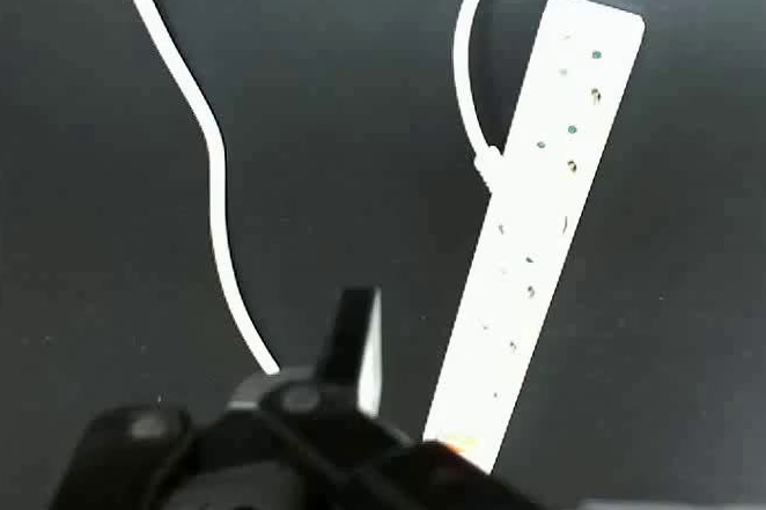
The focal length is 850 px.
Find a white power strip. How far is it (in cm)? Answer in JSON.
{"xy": [588, 38], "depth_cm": 44.1}
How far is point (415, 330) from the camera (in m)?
0.559
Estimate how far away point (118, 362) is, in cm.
63.1
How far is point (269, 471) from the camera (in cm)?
11.2
